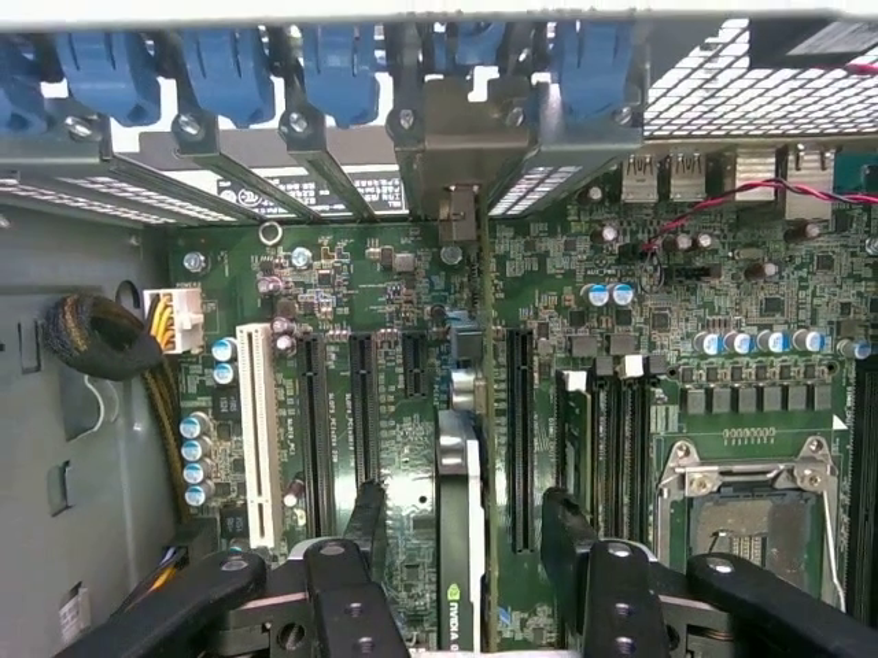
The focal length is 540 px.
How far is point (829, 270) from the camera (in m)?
0.21
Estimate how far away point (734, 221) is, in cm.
21.2
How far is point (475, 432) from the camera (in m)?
0.16
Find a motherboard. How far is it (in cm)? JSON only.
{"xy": [668, 383], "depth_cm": 21.8}
